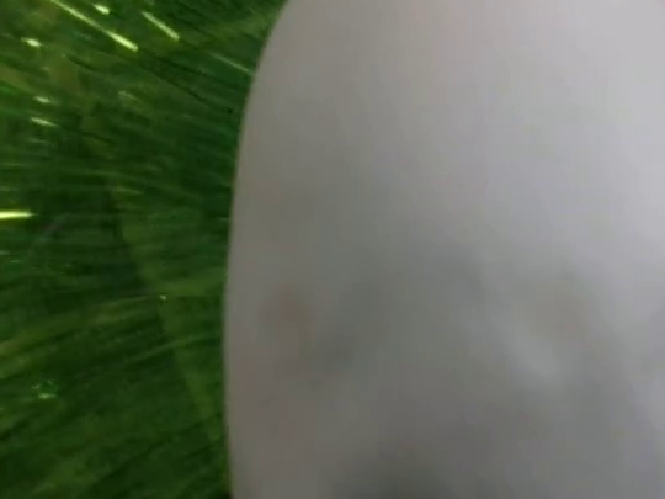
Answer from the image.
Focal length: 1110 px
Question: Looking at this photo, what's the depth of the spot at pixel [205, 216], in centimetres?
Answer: 19.4

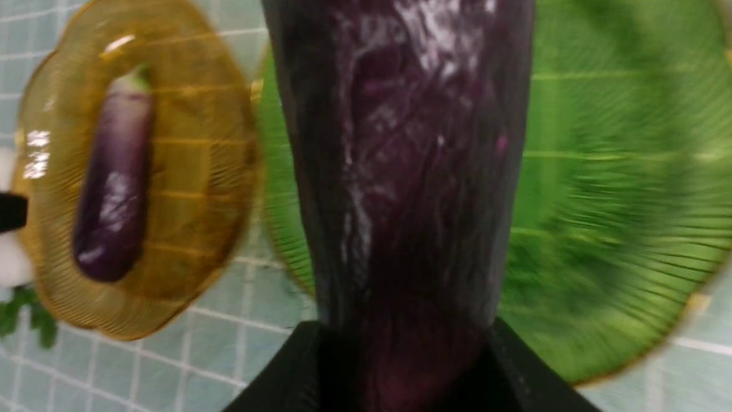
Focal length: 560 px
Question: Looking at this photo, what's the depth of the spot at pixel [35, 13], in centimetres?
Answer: 49.7

